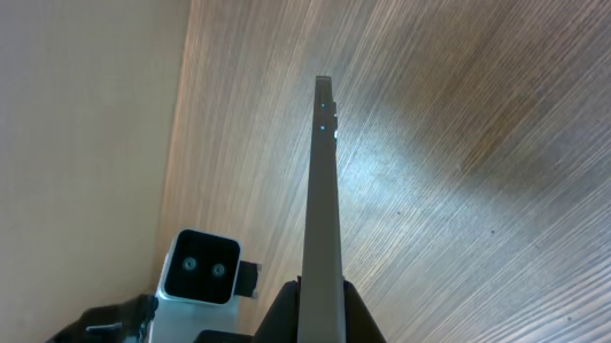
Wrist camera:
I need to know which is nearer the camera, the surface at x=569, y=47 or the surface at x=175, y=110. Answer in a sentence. Comparing the surface at x=569, y=47 and the surface at x=175, y=110, the smaller distance from the camera belongs to the surface at x=569, y=47.
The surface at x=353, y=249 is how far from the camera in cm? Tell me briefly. The surface at x=353, y=249 is at a depth of 46.0 centimeters.
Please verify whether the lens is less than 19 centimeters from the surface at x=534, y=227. no
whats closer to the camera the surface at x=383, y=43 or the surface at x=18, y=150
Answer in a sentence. The nearer to the camera, of the surface at x=383, y=43 and the surface at x=18, y=150, is the surface at x=383, y=43.
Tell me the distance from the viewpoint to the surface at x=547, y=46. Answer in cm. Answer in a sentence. From the viewpoint of this photo, the surface at x=547, y=46 is 26.3 centimeters away.
